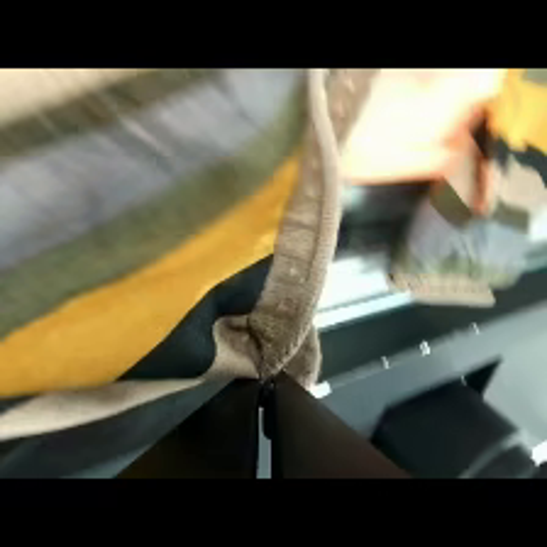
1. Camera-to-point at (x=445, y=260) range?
About 28.4 cm.
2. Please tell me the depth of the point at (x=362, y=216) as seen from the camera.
About 28.0 cm.
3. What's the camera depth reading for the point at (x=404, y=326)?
About 32.2 cm.
